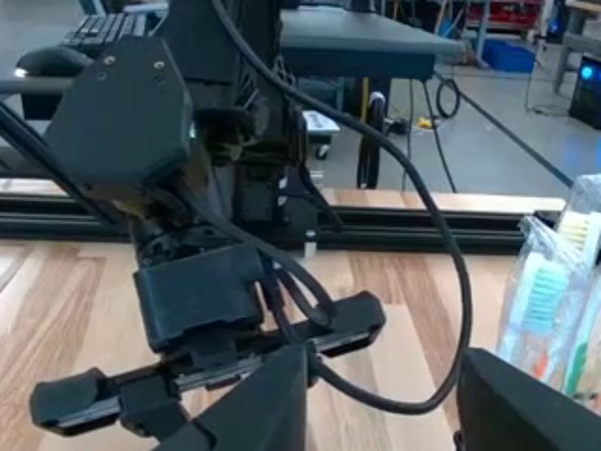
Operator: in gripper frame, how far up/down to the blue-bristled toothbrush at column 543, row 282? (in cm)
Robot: Down 2.2 cm.
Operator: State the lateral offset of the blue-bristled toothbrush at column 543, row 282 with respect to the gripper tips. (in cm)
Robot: Right 6.4 cm.
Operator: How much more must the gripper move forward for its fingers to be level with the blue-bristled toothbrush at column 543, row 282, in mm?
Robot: About 97 mm.
